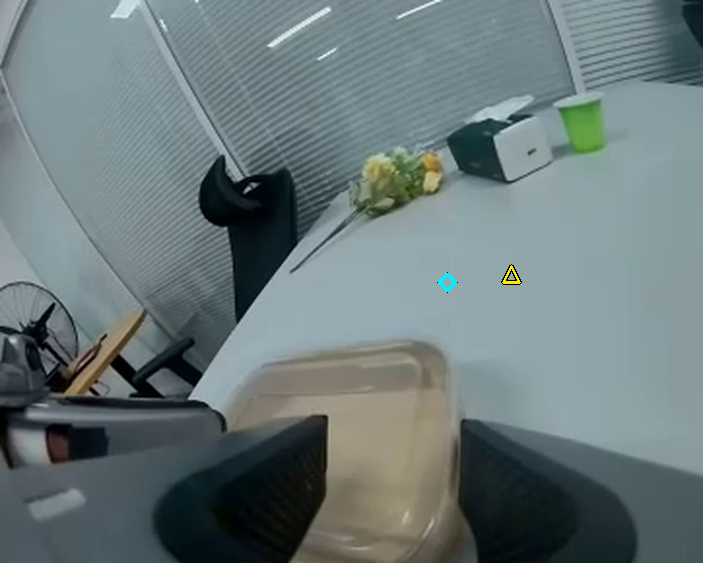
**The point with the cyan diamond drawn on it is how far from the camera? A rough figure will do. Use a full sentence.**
The scene depth at the point with the cyan diamond drawn on it is 253 mm.

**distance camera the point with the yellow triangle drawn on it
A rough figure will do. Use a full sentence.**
From where the picture was taken, the point with the yellow triangle drawn on it is about 215 mm away.

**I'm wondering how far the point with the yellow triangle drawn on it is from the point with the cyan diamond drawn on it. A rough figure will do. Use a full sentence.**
The distance of the point with the cyan diamond drawn on it from the point with the yellow triangle drawn on it is about 58 mm.

